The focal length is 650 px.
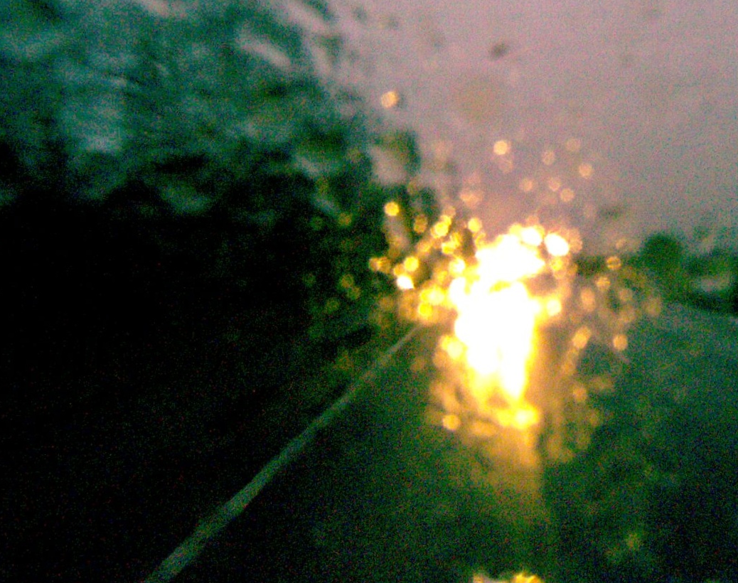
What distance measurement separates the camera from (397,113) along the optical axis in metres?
42.2

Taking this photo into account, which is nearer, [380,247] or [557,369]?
[557,369]

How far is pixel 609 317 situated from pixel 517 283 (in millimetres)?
14708

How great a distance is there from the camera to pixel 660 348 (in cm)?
1004

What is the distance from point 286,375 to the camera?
35.4 feet

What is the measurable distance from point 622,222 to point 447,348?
9.09 m

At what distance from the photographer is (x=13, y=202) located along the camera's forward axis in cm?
1430

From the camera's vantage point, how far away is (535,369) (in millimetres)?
9066

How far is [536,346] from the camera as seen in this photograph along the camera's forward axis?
35.5 feet

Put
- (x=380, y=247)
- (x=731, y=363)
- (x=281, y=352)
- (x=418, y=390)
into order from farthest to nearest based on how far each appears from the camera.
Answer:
(x=380, y=247)
(x=281, y=352)
(x=731, y=363)
(x=418, y=390)

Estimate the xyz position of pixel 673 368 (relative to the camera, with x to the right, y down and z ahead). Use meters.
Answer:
(4.24, 1.09, 8.42)

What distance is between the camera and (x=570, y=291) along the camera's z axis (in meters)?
24.3

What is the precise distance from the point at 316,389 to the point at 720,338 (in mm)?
7584

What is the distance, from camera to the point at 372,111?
4041cm

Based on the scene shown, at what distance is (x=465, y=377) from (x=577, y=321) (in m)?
6.60

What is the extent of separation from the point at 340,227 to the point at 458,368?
2179 centimetres

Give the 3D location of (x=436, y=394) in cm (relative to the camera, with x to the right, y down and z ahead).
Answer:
(85, 124, 783)

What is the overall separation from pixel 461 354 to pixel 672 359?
3.27 m

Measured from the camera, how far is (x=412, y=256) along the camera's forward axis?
2221 inches

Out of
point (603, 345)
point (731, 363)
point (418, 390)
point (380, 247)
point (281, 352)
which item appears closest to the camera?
point (418, 390)

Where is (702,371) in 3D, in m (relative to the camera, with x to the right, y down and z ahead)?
(4.48, 1.10, 8.07)

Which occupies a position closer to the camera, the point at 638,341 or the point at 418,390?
the point at 418,390

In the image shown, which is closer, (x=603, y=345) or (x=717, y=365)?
(x=717, y=365)
